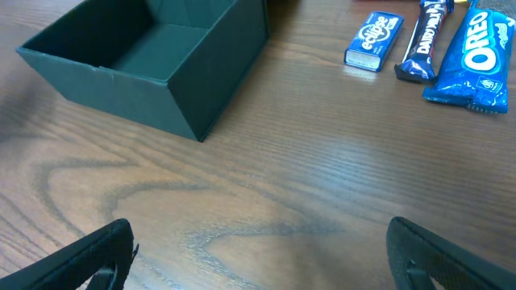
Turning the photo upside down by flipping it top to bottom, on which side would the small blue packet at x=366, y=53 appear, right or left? Right
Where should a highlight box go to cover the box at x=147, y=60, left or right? Left
